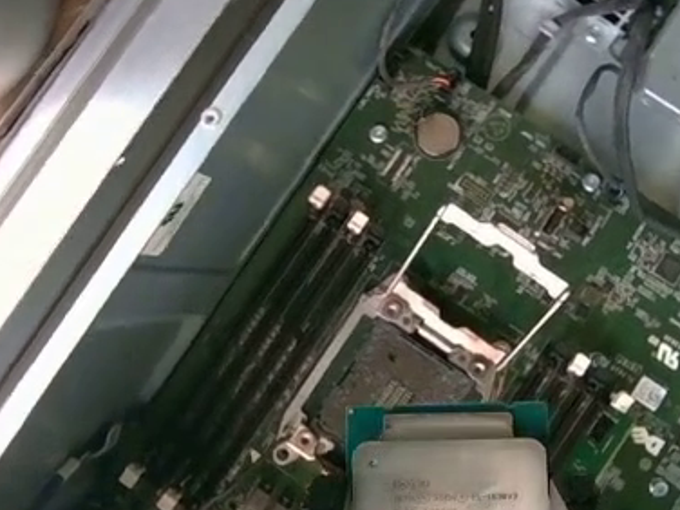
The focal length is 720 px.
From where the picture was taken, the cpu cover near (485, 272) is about 32 cm away.
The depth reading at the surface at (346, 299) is 33 cm.
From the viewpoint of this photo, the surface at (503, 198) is 33 cm away.
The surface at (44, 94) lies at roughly 38 cm from the camera.
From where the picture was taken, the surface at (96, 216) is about 19 cm away.
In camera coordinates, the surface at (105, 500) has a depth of 34 cm.
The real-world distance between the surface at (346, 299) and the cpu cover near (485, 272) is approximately 6 cm.
